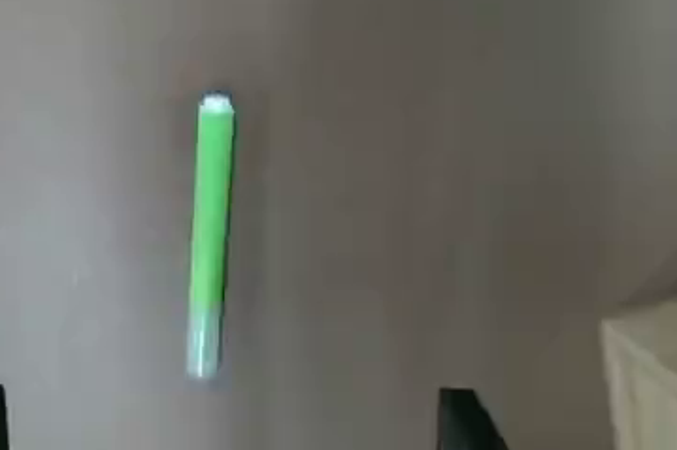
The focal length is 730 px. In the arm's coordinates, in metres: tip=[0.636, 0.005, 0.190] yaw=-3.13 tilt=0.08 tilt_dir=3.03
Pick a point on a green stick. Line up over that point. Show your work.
Green stick: pixel (210, 234)
Where the gripper would land: (223, 216)
Gap right in the picture ≈ -0.006 m
Gap up in the picture ≈ -0.008 m
Picture right, in the arm's axes = (cos(yaw), sin(yaw)) = (cos(-3.13), sin(-3.13)) = (-1.000, -0.012)
Picture up, in the arm's axes = (-sin(yaw), cos(yaw)) = (0.012, -1.000)
Move = gap right × picture right + gap up × picture up = -0.006 × (-1.000, -0.012) + (-0.008) × (0.012, -1.000) = (0.006, 0.008) m
Goal = tip + move = (0.636, 0.005) + (0.006, 0.008) = (0.642, 0.013) m
Distance to move = √(0.006² + 0.008²) = 0.010 m
Already lined up (within 0.02 m)? 0.010 < 0.02, so yes
